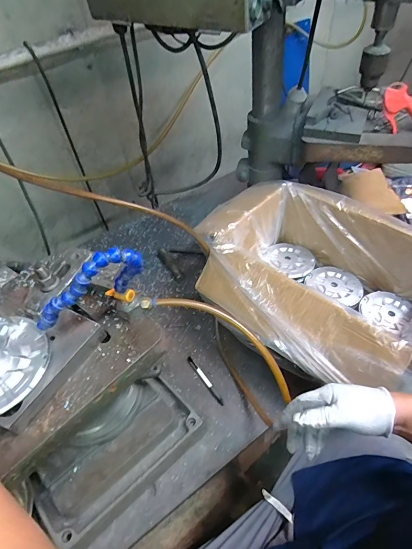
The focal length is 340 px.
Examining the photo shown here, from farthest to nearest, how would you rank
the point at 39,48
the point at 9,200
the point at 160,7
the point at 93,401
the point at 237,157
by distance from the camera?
the point at 237,157
the point at 9,200
the point at 39,48
the point at 160,7
the point at 93,401

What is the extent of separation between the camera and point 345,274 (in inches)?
31.94

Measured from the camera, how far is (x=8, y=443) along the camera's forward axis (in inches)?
15.07

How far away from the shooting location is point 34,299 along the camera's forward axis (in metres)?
0.47

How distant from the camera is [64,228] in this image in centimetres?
125.1

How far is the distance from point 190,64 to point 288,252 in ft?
2.04

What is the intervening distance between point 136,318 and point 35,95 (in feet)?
2.74

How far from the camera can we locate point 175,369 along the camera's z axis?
0.76m

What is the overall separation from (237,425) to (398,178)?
86.1cm

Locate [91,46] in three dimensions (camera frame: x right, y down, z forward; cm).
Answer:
(-28.5, -57.5, 98.2)

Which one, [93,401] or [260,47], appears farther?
[260,47]

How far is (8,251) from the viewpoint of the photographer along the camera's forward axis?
4.070 feet

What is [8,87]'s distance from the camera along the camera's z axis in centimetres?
98.2

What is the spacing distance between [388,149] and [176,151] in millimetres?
896

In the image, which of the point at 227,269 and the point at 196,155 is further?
the point at 196,155

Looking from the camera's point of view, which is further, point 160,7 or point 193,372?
point 193,372

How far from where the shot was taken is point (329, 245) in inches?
32.26

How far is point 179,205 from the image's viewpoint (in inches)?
46.25

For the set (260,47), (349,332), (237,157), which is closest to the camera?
(349,332)

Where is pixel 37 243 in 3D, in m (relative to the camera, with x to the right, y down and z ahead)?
(-0.572, -0.094, 1.248)

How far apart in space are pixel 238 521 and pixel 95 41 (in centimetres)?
116.3

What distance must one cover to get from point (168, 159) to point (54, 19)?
0.58 metres

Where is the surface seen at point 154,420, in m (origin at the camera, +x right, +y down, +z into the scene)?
(-0.094, 0.278, 0.619)
